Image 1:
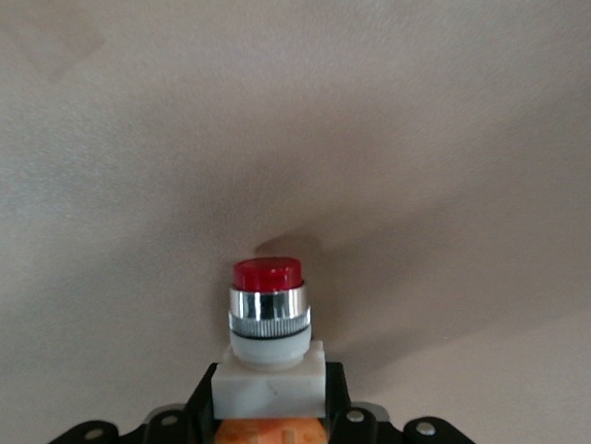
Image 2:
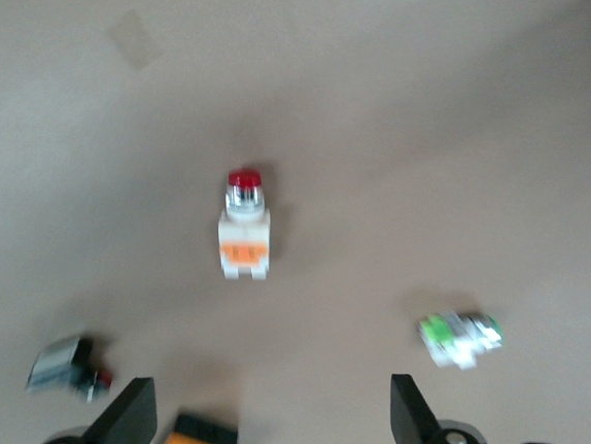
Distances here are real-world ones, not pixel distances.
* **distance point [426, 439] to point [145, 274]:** 27.6 centimetres.
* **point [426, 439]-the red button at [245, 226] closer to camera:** Point [426, 439].
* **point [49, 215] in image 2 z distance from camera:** 30.6 centimetres.
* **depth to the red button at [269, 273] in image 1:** 12.6 centimetres.
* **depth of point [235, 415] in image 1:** 13.2 centimetres.
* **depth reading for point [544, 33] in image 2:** 26.1 centimetres.
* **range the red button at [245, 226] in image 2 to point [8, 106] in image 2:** 17.7 centimetres.
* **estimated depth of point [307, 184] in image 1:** 13.1 centimetres.
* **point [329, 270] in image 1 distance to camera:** 14.3 centimetres.
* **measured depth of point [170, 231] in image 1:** 13.7 centimetres.
